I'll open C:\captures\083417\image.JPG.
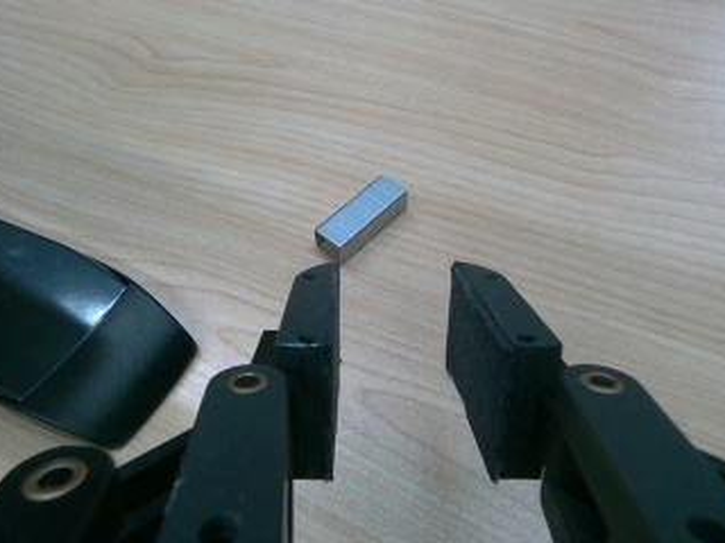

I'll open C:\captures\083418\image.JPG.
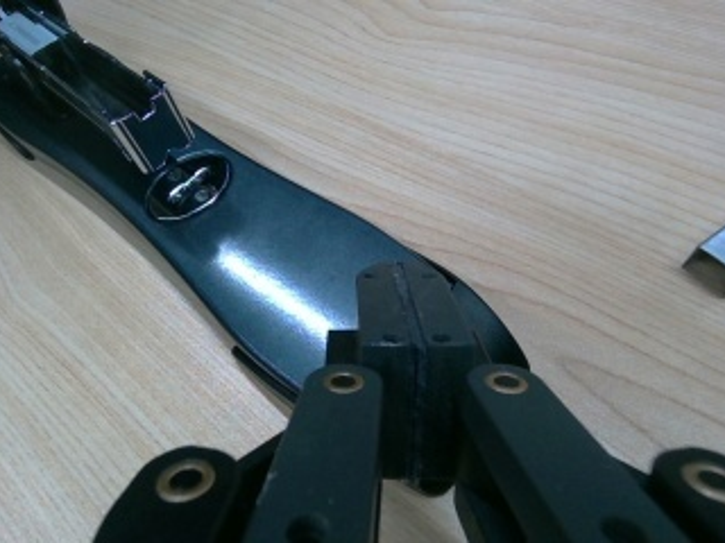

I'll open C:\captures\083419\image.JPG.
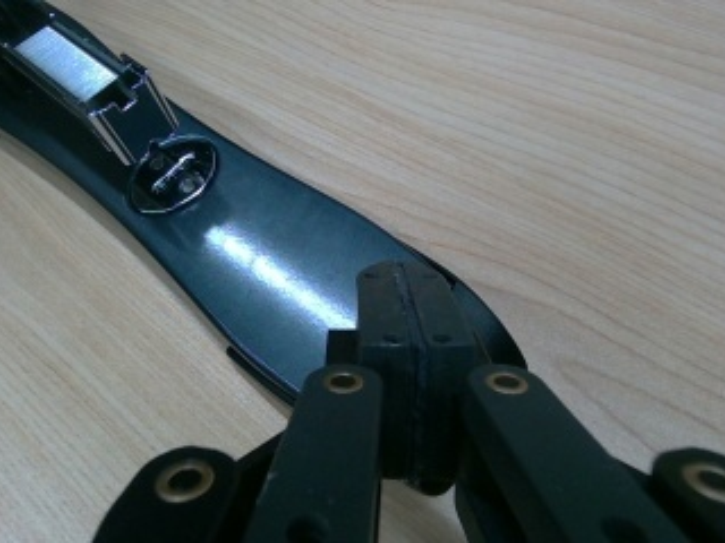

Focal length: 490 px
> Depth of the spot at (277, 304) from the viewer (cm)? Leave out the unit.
12.1
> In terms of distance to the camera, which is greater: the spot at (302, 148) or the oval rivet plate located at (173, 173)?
spot at (302, 148)
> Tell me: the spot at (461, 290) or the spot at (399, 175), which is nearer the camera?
spot at (461, 290)
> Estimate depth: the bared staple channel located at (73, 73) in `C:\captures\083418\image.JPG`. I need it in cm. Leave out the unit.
14.5
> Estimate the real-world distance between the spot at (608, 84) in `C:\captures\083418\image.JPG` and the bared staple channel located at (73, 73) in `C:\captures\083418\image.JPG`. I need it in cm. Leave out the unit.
17.6
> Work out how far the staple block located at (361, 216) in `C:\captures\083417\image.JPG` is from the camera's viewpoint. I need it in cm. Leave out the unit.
16.9
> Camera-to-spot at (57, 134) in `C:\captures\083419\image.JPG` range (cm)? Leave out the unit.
14.8
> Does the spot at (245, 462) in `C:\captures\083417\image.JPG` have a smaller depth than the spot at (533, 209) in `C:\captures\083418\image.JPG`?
yes
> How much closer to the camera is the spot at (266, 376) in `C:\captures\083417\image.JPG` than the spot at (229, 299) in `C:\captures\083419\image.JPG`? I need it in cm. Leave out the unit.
5.3
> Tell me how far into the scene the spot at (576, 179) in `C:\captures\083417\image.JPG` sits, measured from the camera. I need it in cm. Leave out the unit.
18.8
